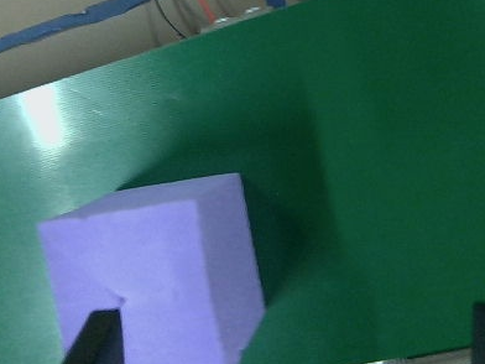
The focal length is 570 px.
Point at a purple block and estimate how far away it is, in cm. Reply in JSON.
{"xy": [156, 277], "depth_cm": 19.5}
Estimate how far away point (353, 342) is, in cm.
23.4
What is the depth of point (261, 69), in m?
0.240
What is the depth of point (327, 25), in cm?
23.4
